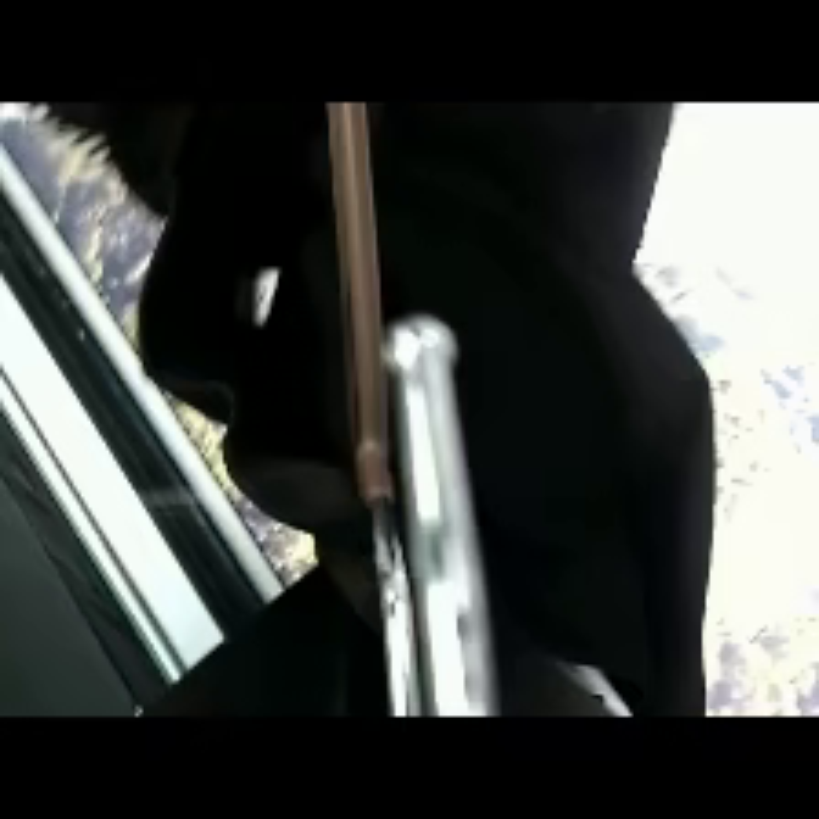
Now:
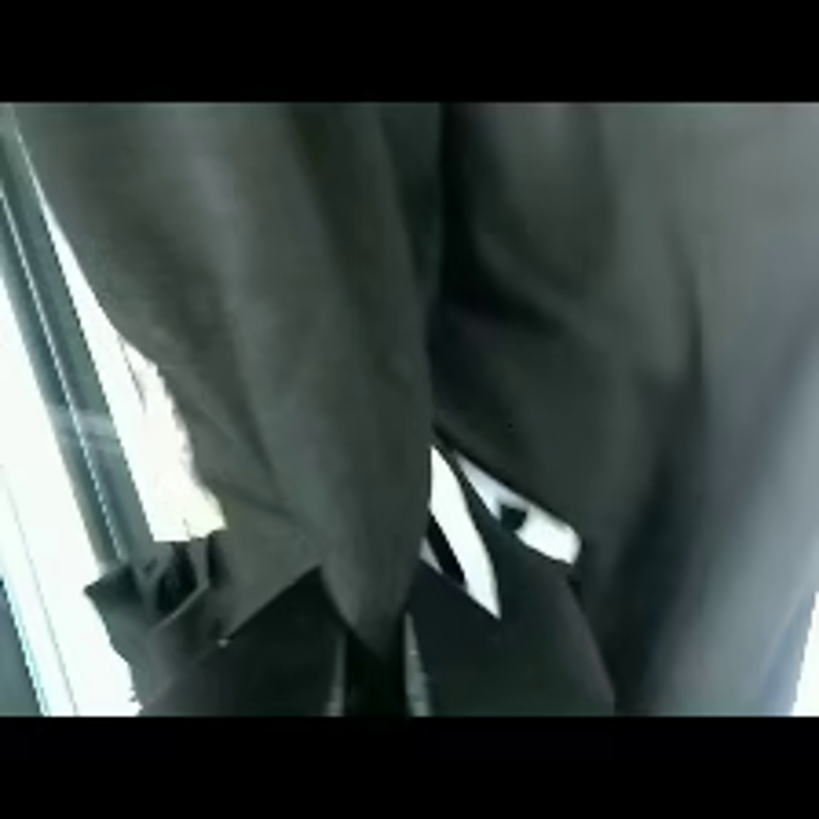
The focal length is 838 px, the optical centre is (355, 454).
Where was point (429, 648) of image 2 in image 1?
on the gripper
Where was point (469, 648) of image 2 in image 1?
on the gripper
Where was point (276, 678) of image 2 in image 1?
on the gripper
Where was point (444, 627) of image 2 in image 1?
on the gripper
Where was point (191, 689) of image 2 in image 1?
on the gripper
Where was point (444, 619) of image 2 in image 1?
on the gripper
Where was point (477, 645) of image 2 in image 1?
on the gripper
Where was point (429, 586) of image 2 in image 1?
on the gripper
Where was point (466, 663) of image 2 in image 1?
on the gripper
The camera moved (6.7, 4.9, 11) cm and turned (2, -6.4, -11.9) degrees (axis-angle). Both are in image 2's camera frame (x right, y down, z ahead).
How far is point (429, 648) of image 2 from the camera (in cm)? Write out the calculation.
In image 1: it moves with the camera, so can't triangulate
Estimated depth ≈ 11.9 cm
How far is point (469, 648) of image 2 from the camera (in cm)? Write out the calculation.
In image 1: it moves with the camera, so can't triangulate
Estimated depth ≈ 11.7 cm
